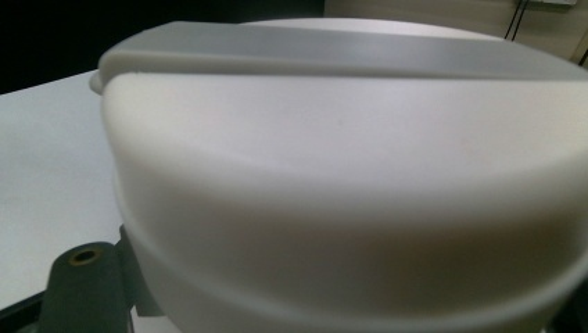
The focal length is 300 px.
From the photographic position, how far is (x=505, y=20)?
1.067m

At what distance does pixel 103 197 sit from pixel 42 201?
0.125 ft

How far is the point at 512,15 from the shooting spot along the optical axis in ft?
3.442

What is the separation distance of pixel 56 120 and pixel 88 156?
0.280ft

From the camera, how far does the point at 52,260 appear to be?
159 millimetres

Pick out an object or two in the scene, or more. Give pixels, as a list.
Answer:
- lid (333, 172)

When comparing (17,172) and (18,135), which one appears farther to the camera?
(18,135)

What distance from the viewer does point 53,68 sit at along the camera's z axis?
667 millimetres

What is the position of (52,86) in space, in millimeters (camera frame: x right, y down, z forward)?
(-275, -91, 341)

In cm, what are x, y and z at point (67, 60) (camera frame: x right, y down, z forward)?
(-51.4, -24.0, 67.9)

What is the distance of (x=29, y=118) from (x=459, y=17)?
1338 mm

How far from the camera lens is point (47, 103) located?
308 millimetres

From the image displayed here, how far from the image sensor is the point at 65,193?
0.200 m

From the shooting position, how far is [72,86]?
0.340 m

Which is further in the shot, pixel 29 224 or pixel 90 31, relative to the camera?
pixel 90 31

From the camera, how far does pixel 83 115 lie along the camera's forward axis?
11.28 inches

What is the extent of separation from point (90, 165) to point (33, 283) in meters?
0.098

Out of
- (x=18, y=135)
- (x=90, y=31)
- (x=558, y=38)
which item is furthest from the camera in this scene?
(x=558, y=38)
